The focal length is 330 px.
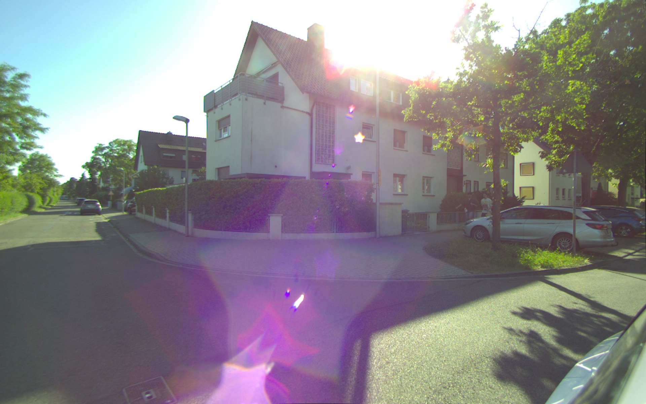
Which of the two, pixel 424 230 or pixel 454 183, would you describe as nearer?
pixel 424 230

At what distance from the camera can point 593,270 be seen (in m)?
7.75

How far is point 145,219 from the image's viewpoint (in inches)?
911

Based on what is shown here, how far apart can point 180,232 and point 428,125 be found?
36.6 ft

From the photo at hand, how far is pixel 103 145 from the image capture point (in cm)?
6583

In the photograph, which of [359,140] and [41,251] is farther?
[359,140]

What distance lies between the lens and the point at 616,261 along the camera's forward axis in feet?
30.0

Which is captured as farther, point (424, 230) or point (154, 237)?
point (424, 230)

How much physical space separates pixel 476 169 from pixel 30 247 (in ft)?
93.1

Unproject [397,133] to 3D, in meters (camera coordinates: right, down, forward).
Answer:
(5.11, -4.02, 21.53)

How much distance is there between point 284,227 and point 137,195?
65.1 ft

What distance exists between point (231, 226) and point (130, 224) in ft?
33.0

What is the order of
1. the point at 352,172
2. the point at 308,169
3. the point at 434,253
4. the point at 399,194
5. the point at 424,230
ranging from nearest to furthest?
1. the point at 434,253
2. the point at 424,230
3. the point at 308,169
4. the point at 352,172
5. the point at 399,194

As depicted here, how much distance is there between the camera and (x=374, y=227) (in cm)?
1314

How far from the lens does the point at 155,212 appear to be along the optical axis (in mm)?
20619

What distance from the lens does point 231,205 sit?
40.2 feet

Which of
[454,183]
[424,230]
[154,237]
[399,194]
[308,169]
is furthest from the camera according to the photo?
[454,183]

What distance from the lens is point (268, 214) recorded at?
38.9 feet

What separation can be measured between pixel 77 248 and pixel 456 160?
24546mm

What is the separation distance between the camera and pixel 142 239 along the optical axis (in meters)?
12.2

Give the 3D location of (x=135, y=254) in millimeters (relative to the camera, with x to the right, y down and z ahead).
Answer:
(-5234, 1549, 9540)

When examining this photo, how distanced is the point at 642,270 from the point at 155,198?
2117cm

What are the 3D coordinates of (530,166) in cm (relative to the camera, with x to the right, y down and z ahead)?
(2545, -367, 4020)
